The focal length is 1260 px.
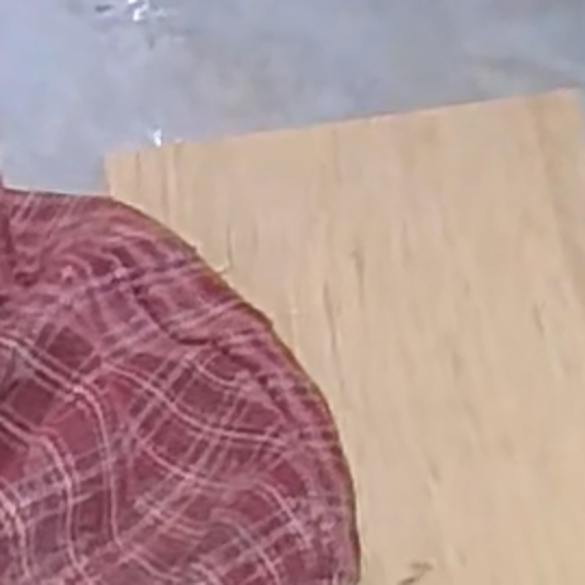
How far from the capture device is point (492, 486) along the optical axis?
239 millimetres

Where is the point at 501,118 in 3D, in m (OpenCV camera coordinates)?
(0.044, -0.037, 0.267)

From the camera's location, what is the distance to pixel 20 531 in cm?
15.7

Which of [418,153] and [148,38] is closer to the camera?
[418,153]

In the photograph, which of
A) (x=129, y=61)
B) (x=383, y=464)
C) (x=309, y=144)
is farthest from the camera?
(x=129, y=61)

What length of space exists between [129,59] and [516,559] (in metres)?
0.184

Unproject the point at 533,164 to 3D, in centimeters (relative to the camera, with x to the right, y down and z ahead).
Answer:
(5.0, -2.7, 26.3)

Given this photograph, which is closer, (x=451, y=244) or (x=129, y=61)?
(x=451, y=244)

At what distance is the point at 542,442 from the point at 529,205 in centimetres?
4.9

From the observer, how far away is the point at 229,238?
246 millimetres

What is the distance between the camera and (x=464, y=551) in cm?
23.3

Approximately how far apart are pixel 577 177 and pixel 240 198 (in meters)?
0.069

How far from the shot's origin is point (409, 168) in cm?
26.2

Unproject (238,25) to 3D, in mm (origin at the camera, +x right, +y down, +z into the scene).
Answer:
(-15, -76, 354)

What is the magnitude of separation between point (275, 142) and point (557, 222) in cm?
6.0

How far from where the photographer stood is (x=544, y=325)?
25.0 centimetres

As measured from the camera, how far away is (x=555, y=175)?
0.261 metres

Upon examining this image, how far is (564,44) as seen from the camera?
35.8cm

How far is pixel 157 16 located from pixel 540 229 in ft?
0.487

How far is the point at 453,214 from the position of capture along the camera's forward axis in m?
0.259

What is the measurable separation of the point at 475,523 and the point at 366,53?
0.157 meters

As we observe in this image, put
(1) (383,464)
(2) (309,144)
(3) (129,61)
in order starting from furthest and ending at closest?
(3) (129,61) → (2) (309,144) → (1) (383,464)
